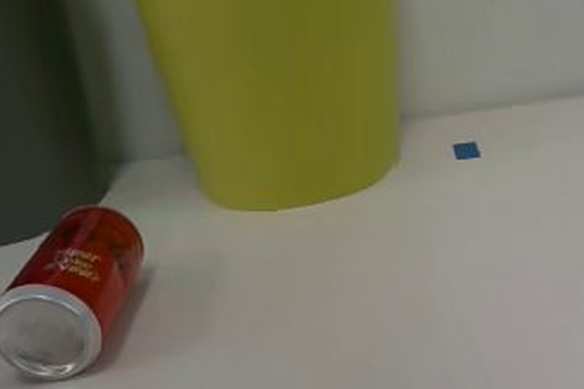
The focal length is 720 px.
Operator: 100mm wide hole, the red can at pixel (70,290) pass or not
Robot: Yes.
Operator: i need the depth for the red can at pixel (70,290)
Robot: The red can at pixel (70,290) sits 33.8cm from the camera.
